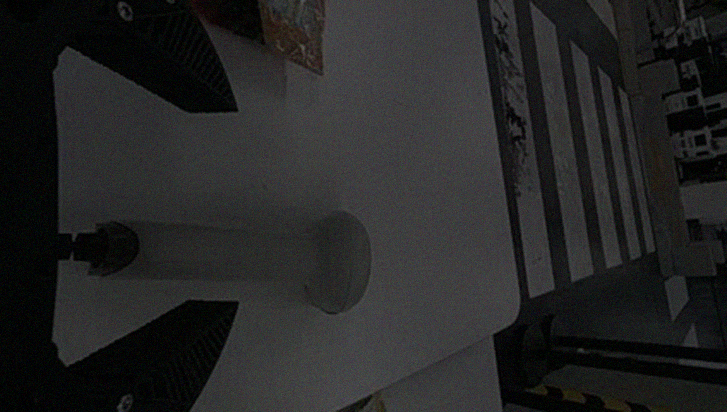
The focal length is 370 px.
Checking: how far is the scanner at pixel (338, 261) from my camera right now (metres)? 0.2 m.
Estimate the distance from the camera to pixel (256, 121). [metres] 0.3 m.
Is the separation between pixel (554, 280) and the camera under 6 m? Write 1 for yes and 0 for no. 1
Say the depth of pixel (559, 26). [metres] 3.5 m.
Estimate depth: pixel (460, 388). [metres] 0.5 m.
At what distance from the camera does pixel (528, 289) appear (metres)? 2.2 m.
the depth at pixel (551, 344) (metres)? 2.3 m.
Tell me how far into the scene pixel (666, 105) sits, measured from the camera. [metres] 7.2 m.
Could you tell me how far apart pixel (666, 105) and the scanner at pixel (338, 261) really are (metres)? 9.3 m.
